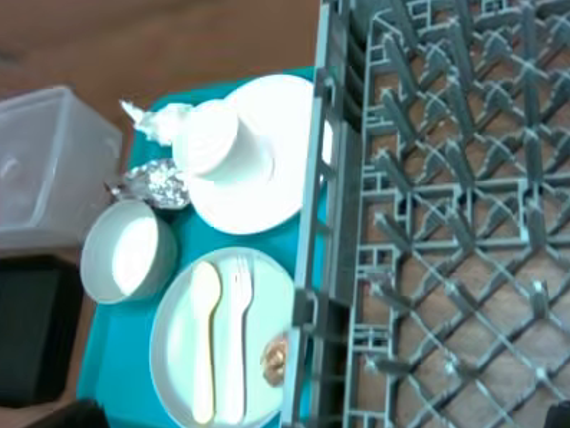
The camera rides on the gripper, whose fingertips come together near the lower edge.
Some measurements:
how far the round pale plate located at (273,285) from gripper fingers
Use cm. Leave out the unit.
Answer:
37.3
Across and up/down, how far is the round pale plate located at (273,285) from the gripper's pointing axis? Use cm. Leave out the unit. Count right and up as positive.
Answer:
(-5.3, -15.0)
